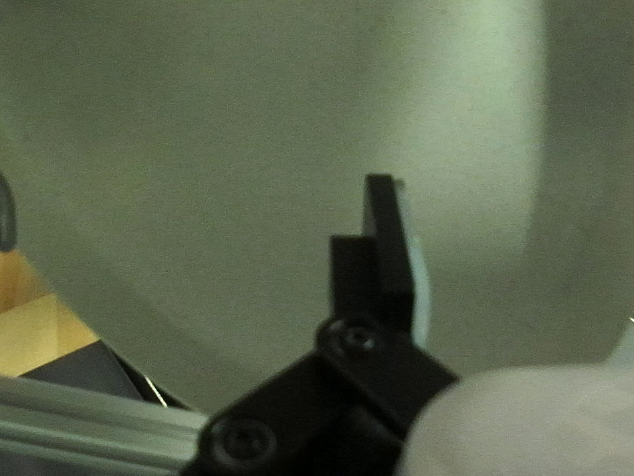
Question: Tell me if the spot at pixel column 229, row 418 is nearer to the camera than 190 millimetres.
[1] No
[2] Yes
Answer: [2] Yes

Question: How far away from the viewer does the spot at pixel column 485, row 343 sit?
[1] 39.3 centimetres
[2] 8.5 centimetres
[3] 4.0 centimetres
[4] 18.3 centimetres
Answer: [4] 18.3 centimetres

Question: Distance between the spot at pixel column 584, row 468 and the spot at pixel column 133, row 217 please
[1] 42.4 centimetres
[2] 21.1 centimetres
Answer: [2] 21.1 centimetres

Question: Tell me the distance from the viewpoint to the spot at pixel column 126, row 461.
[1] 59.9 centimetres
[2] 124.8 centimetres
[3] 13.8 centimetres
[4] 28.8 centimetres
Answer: [4] 28.8 centimetres

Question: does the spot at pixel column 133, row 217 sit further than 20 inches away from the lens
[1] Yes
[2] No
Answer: [2] No

